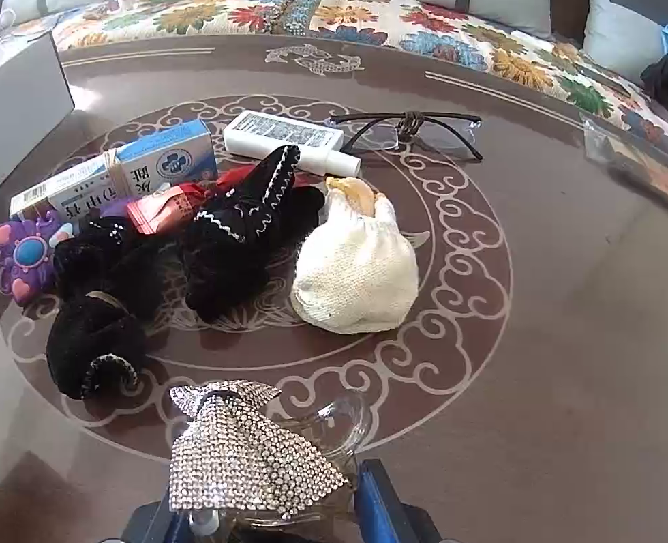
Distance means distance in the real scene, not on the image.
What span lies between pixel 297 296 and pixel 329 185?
0.261 ft

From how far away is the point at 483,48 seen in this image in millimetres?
762

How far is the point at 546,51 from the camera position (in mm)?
881

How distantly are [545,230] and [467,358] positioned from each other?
145 mm

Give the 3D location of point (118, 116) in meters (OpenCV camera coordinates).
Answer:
(-0.200, -0.163, 0.355)

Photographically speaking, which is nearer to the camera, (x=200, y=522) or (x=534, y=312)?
(x=200, y=522)

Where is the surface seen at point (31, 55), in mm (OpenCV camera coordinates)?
(-266, -226, 283)

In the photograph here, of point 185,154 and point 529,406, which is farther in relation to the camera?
point 185,154

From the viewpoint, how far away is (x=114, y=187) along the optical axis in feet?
0.797

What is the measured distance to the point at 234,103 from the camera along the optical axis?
367 mm

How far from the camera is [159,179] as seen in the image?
0.852 ft

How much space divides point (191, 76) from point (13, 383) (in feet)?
1.192

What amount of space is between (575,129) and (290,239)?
1.307 ft

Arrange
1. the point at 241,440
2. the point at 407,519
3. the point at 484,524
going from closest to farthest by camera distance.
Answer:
the point at 407,519 → the point at 241,440 → the point at 484,524

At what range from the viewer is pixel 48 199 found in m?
0.219

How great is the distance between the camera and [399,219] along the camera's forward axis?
280 mm

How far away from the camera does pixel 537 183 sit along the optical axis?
1.100 ft

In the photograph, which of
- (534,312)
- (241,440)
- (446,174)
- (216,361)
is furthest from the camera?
(446,174)

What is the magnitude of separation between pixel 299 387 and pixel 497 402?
0.105 meters

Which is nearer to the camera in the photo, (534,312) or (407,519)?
(407,519)

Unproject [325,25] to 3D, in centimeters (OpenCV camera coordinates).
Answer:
(0.1, -50.6, 75.1)

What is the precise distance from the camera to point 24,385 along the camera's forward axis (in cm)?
18.1

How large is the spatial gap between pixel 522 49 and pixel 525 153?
701 mm
